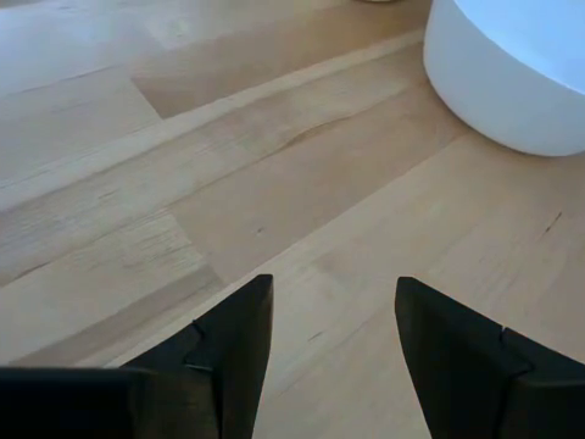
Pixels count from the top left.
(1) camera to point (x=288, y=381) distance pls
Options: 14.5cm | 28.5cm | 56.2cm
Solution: 14.5cm
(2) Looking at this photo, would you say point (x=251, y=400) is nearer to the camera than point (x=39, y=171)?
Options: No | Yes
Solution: Yes
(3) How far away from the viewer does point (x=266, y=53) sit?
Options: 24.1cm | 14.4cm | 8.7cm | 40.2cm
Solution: 24.1cm
